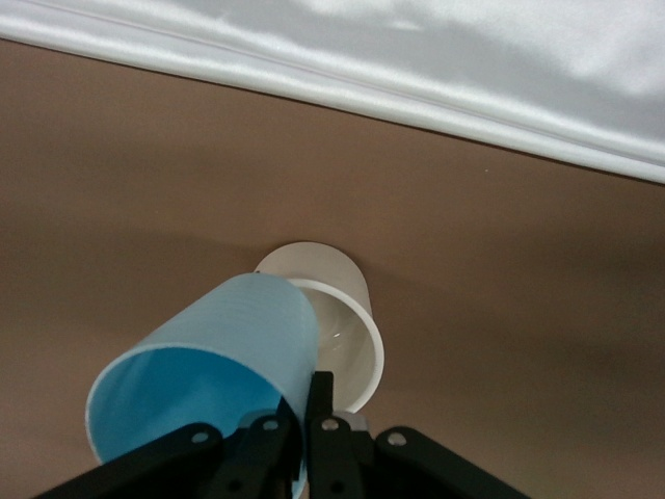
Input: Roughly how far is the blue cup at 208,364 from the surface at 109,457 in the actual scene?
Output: Roughly 5.8 cm.
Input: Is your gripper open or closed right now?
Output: Closed or nearly closed
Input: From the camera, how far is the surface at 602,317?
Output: Roughly 29.3 cm.
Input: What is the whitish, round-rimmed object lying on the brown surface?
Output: It looks like a cup lying on its side.
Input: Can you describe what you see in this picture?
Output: A black gripper is in front of a light blue cup and a whitish cup on a brown surface, with shiny silvery-white material along the top.
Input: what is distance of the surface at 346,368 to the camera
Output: Roughly 24.3 cm.
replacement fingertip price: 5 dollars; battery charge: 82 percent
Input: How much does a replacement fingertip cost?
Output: A replacement fingertip costs 5 dollars.
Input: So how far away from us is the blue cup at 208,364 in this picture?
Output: Roughly 18.8 cm.
